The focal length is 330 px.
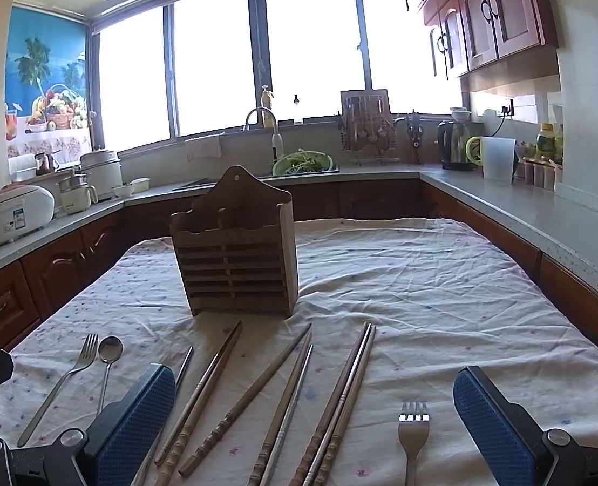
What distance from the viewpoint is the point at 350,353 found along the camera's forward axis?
0.318 meters

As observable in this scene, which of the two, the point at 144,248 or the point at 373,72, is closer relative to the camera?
the point at 144,248

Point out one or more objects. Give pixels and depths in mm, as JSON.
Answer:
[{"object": "fork", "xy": [61, 386], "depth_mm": 280}, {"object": "spoon", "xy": [107, 370], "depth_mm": 313}, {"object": "kettle", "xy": [455, 146], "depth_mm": 1321}, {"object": "wooden utensil holder", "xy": [238, 256], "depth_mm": 393}]

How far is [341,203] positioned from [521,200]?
810 mm

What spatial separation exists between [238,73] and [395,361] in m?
2.164

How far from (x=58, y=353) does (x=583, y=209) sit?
3.562 ft

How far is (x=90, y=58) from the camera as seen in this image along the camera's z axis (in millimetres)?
1925

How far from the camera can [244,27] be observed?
74.29 inches

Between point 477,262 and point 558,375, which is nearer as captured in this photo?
point 558,375

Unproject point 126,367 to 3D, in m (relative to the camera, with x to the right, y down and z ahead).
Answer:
(-0.196, 0.135, 0.319)

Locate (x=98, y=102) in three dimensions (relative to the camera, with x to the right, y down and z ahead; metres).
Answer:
(-1.548, -1.110, 2.067)

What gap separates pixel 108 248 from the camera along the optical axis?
1382mm

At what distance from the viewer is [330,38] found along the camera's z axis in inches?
72.97

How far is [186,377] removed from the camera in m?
0.301

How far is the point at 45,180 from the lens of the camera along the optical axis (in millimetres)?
1462

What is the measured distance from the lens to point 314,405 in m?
0.255

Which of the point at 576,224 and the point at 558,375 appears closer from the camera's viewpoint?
the point at 558,375

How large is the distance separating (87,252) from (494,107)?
2165 millimetres
